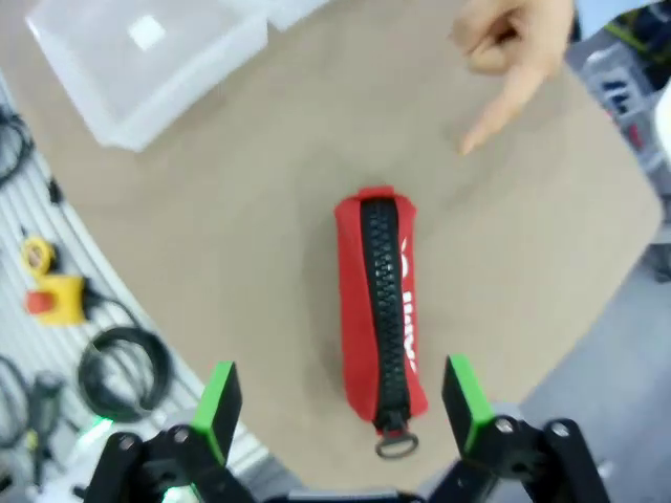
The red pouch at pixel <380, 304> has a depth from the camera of 28.1 centimeters.
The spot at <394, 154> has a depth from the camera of 38.5 centimeters.
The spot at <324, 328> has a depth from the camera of 38.3 centimeters.
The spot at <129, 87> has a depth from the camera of 37.6 centimeters.
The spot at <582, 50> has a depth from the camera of 132.5 centimeters.
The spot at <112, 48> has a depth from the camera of 37.6 centimeters.
